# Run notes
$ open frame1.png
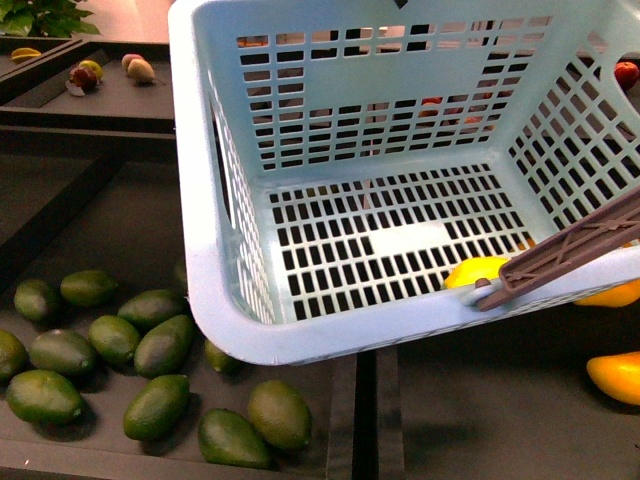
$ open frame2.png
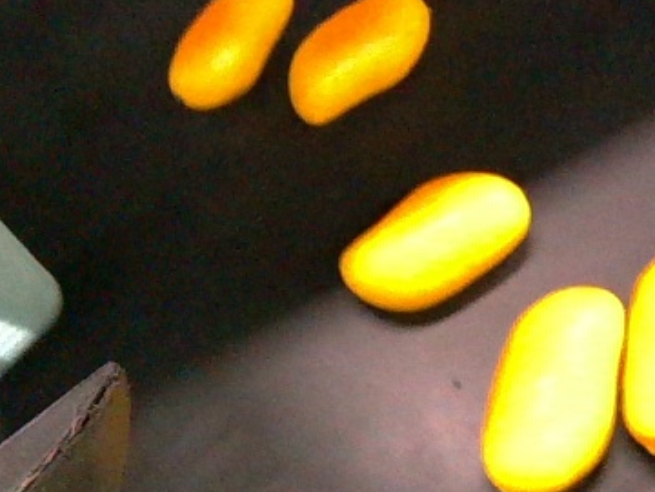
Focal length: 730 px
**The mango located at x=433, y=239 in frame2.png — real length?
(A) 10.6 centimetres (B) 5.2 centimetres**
A

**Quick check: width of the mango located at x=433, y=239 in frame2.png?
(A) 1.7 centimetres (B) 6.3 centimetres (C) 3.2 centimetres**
B

